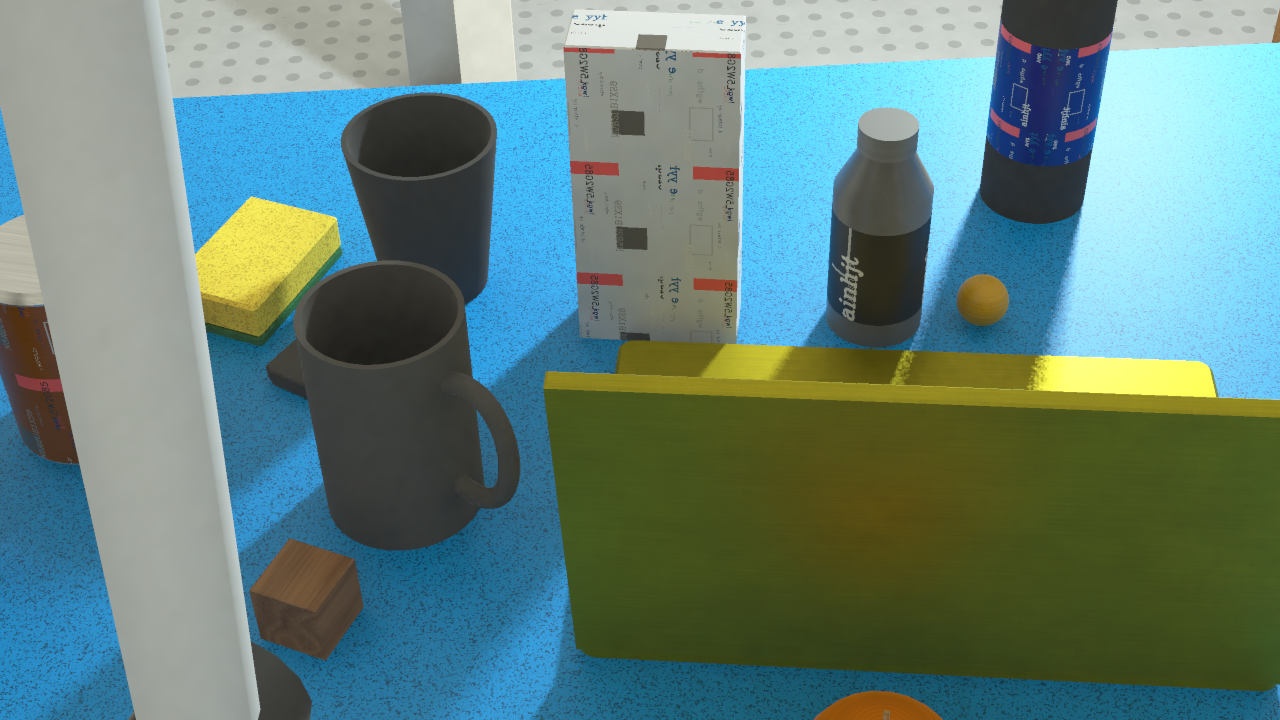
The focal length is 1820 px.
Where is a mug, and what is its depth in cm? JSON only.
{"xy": [399, 410], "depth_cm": 79.9}
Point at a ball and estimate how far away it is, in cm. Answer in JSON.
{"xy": [982, 300], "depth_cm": 95.2}
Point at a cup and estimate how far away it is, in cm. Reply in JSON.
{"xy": [432, 204], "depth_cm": 93.1}
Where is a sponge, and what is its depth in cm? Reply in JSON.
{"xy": [263, 267], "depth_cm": 97.8}
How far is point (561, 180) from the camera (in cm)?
108.0
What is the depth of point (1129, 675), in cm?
77.9
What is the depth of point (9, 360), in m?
0.86
